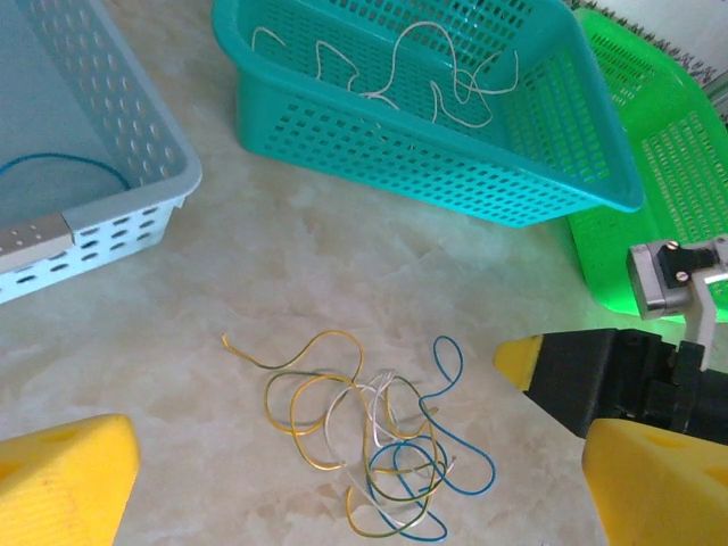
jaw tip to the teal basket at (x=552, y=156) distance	0.420 m
